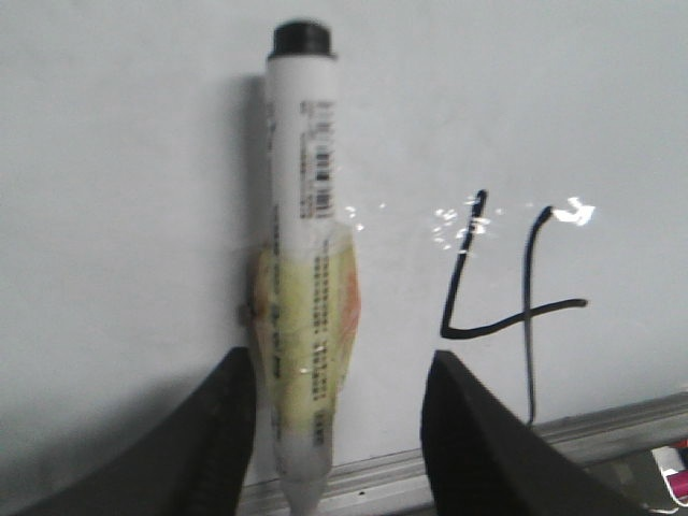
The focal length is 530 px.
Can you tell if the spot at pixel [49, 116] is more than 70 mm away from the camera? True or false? True
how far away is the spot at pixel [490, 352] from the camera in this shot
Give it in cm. Depth: 18.2 cm.
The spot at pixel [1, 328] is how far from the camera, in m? It's about 0.126 m away.
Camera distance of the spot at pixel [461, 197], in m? It's about 0.166 m away.
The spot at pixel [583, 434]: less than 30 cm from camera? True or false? True
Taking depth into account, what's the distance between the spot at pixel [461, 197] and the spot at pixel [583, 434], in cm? Approximately 10.9 cm.
